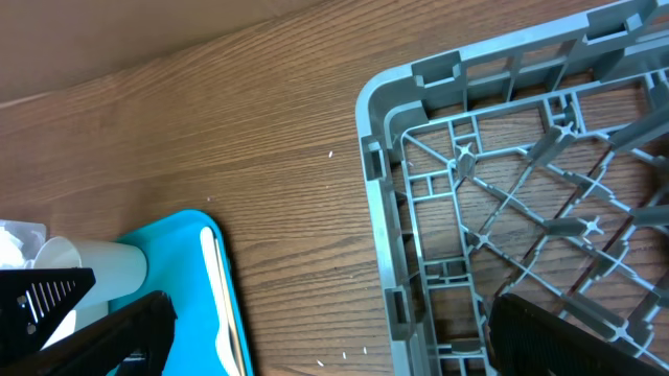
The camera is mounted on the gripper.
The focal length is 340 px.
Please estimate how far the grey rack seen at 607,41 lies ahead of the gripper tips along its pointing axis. The grey rack seen at 607,41: 13.7 centimetres.
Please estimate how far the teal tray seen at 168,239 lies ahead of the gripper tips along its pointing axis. The teal tray seen at 168,239: 26.0 centimetres.
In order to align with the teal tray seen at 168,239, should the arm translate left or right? Left, that's it.
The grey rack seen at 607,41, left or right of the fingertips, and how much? Maybe 15.6 centimetres to the right.
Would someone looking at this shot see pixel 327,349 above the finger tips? No.
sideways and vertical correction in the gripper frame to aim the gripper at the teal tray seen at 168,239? You'd move 19.2 centimetres to the left and 14.9 centimetres down.
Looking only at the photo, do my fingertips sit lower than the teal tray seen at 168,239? Yes.
